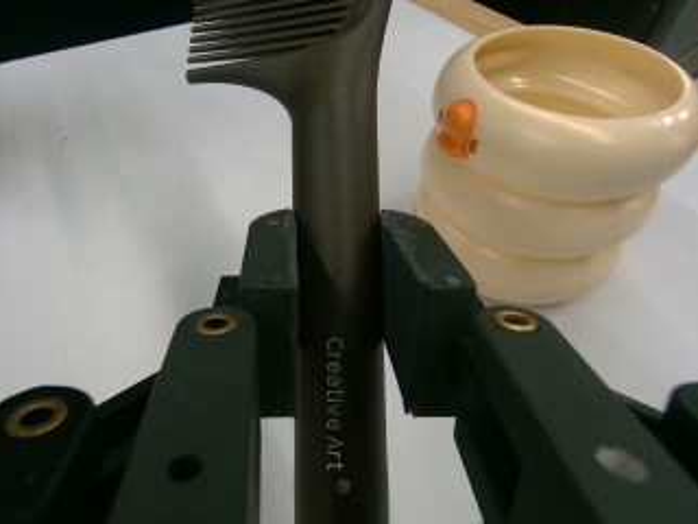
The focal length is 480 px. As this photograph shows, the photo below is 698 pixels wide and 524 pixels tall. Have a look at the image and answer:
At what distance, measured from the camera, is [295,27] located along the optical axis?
0.094m

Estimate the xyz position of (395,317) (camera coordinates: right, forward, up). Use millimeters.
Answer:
(8, 89, -10)

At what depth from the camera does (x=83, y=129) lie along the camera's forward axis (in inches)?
13.01

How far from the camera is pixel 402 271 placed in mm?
85

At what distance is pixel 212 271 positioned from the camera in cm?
24.7

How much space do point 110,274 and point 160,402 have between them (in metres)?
0.216

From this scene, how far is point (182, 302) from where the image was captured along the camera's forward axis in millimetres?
233

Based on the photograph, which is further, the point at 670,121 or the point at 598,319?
the point at 598,319

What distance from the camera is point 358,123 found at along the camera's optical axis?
0.309 feet

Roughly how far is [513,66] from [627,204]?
0.085 metres

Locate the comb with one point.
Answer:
(337, 197)

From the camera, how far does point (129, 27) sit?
481 millimetres

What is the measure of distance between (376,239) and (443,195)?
0.127 meters

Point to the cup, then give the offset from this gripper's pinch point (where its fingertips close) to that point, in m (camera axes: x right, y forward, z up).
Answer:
(555,153), offset (0.075, 0.062, 0.045)

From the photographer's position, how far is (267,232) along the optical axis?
93 mm

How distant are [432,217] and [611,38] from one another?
0.108 metres

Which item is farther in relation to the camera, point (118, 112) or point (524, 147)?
point (118, 112)

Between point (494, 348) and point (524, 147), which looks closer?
point (494, 348)

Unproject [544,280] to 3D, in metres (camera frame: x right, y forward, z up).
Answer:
(0.088, 0.224, -0.008)
